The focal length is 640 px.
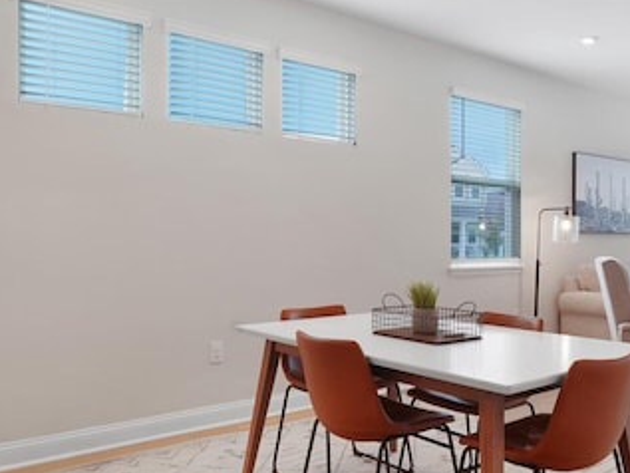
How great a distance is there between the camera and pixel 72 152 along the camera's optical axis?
11.9 feet

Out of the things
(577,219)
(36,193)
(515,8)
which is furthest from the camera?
(577,219)

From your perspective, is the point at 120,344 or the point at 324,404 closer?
the point at 324,404

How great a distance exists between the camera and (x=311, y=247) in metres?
4.35

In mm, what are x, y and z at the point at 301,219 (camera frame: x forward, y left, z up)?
(4311, 66, 110)

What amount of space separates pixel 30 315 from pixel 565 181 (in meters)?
4.59

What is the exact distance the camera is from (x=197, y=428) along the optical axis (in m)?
3.94

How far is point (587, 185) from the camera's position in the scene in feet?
19.8

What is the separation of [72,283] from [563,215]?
4.07 meters

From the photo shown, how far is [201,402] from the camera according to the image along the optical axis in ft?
13.1

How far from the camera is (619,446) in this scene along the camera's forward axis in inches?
84.5

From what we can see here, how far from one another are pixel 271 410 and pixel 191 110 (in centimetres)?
193

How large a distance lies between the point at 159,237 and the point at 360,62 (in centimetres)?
186

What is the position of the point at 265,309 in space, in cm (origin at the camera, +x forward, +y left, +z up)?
(418, 29, -46)

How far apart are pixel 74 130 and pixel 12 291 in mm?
863

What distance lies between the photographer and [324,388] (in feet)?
7.38

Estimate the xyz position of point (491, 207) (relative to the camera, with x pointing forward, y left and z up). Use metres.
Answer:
(5.39, -1.55, 0.25)

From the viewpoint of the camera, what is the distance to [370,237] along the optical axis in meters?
4.61

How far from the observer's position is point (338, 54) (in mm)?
4478

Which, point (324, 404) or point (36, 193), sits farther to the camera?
point (36, 193)

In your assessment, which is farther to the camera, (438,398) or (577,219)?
(577,219)

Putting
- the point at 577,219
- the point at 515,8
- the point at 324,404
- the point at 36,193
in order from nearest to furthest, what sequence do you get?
1. the point at 324,404
2. the point at 36,193
3. the point at 515,8
4. the point at 577,219

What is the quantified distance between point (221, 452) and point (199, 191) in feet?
4.85
